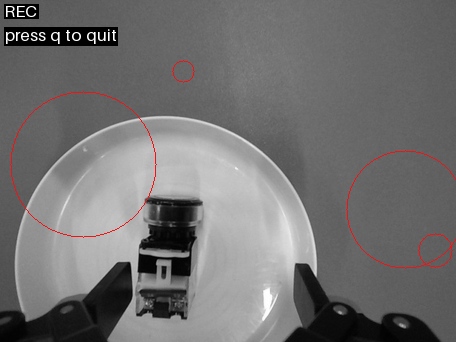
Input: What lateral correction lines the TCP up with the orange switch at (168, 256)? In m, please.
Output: 0.023 m to the left.
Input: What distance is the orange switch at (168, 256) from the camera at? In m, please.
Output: 0.150 m.
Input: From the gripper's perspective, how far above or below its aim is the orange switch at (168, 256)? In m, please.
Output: 0.019 m up.
